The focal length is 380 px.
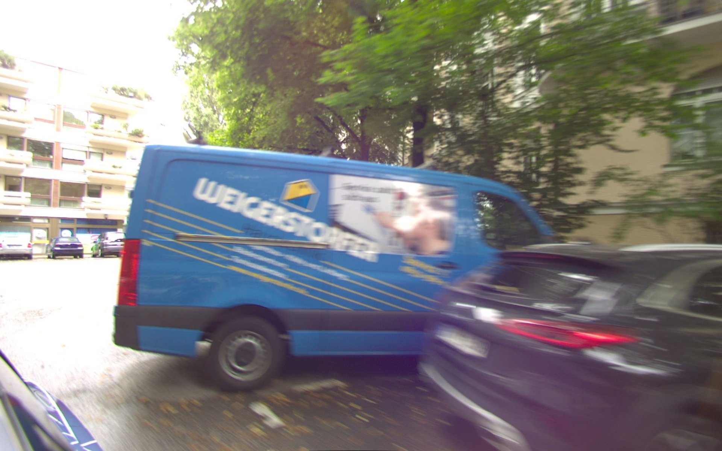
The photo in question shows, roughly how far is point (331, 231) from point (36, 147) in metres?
38.1

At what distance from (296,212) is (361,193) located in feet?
2.23

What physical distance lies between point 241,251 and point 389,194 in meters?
1.56

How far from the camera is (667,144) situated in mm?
9672

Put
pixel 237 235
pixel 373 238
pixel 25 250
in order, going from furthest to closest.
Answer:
pixel 25 250 → pixel 373 238 → pixel 237 235

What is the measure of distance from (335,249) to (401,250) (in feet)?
2.27

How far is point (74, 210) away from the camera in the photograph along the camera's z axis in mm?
28749

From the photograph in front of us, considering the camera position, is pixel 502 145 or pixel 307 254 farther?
pixel 502 145

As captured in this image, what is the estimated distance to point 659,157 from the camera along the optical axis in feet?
32.0

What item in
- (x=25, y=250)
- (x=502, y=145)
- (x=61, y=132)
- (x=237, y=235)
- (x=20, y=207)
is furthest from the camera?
(x=61, y=132)

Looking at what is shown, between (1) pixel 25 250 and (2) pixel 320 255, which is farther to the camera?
(1) pixel 25 250

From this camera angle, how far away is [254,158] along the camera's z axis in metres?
3.64

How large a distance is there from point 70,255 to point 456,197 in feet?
90.1

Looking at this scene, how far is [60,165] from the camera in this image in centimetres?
2817

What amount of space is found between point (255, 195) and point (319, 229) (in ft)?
2.25

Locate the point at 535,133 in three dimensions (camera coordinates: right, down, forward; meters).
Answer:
(3.42, -1.67, 7.13)

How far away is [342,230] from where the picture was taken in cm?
371

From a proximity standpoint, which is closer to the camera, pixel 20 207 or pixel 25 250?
pixel 25 250

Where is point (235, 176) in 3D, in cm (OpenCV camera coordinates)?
(-114, -44, 356)

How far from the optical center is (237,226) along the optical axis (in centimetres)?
349

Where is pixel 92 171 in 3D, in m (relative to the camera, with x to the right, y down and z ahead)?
(-19.73, -3.87, 28.17)

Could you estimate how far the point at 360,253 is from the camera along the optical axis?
3.72 m

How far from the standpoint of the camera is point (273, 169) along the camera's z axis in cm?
367
